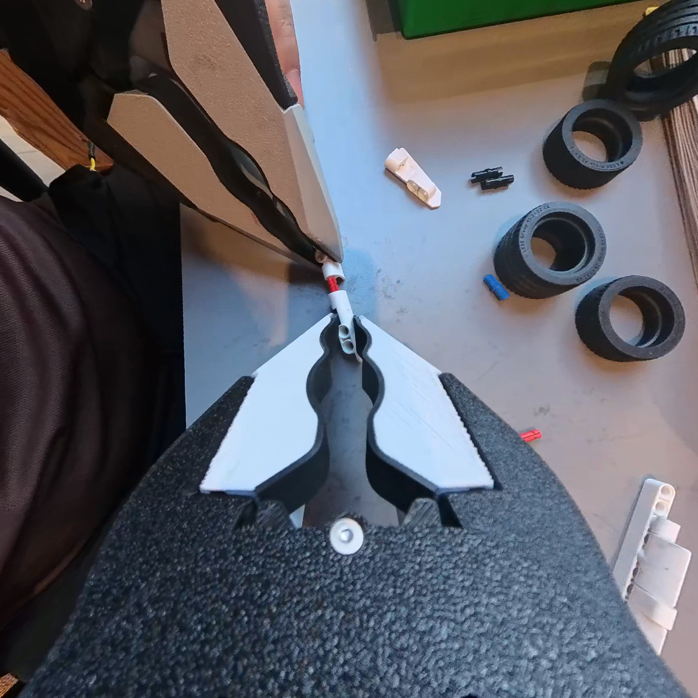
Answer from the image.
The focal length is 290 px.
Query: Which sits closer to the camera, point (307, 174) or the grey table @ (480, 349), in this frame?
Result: Point (307, 174)
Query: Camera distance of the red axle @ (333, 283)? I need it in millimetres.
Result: 150mm
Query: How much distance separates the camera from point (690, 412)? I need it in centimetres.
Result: 15.1cm
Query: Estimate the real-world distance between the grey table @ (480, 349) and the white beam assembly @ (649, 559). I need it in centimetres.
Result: 11.7cm
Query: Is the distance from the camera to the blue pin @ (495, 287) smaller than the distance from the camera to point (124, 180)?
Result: Yes
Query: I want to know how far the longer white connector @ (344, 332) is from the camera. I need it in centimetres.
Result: 15.1cm
